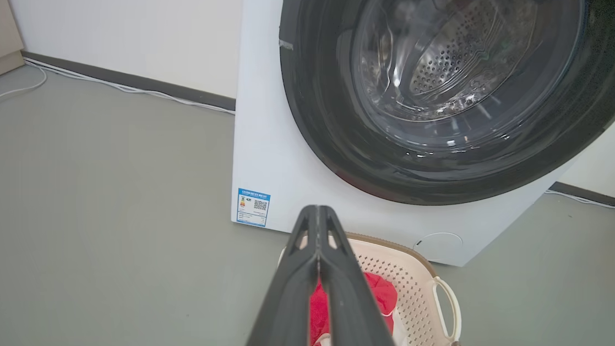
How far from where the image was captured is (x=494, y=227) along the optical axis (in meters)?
0.576

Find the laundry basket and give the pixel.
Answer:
(411,281)

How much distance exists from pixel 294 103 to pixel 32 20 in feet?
3.734

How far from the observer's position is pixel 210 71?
1028 mm

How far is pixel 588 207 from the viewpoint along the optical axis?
1187 mm

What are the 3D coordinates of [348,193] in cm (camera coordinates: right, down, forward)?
(8.3, 4.1, 55.0)

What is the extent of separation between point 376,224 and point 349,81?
32.5 centimetres

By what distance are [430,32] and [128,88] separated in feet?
3.376

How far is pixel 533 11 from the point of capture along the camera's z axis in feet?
1.166

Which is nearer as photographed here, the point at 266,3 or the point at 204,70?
the point at 266,3

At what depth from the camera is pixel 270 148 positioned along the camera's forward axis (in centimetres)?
51.2

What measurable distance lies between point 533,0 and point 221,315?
693 millimetres

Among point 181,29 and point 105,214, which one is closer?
point 105,214

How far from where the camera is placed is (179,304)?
0.486m

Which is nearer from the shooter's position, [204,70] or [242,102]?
[242,102]

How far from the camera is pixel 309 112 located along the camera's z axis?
42.7 centimetres

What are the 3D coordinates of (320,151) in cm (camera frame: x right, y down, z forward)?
(2.0, -3.7, 46.1)

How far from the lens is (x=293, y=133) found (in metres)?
0.484
